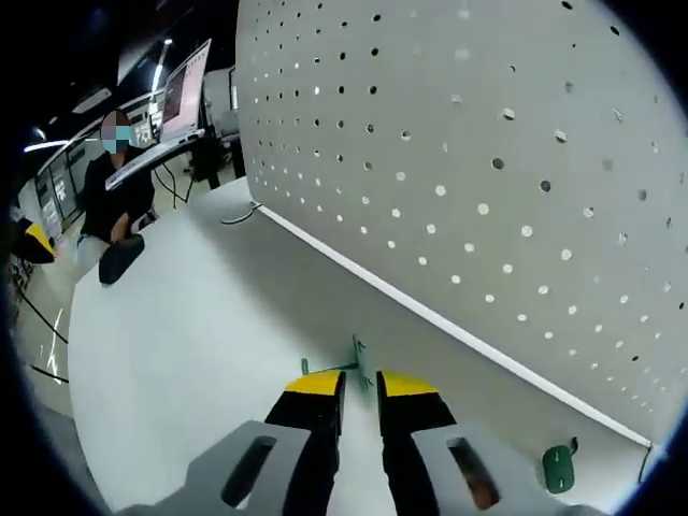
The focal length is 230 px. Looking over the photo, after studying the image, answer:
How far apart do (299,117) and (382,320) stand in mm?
178

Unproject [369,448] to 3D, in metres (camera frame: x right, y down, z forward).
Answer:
(0.006, 0.107, 0.099)

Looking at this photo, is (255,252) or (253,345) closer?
(253,345)

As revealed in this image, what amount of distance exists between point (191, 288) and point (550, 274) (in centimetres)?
28.6

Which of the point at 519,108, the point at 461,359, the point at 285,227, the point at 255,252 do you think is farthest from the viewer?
the point at 285,227

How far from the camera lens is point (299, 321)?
0.547 feet

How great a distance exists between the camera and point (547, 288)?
9.3 centimetres

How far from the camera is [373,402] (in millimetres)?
123

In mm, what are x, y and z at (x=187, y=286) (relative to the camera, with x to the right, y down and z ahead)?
(-174, 23, 184)

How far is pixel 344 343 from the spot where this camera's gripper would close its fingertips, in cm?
3.4

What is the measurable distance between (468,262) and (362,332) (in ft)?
0.29

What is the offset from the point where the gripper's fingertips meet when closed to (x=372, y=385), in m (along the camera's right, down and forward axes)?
(-0.002, 0.023, 0.004)

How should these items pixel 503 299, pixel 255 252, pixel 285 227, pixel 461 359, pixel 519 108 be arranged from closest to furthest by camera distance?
pixel 519 108
pixel 503 299
pixel 461 359
pixel 255 252
pixel 285 227

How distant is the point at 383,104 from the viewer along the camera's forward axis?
107 mm

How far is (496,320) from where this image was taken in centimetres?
12.8

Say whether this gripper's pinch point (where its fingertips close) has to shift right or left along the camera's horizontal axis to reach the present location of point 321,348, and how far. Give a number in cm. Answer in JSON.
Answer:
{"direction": "left", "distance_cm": 3.7}

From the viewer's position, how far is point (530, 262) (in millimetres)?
96

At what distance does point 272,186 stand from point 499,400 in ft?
0.98

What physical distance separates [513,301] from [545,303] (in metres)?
0.02

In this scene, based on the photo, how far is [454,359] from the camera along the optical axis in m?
0.14

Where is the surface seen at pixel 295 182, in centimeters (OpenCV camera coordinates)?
(-6.1, -7.9, 20.4)

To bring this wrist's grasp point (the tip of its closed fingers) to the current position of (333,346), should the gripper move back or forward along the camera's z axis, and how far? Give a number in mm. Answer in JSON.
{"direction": "forward", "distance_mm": 24}

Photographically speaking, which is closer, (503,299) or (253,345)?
(503,299)

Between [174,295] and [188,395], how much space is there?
112 mm

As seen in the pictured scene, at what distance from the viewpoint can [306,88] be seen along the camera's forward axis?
132 mm

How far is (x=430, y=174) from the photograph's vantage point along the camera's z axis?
114 mm
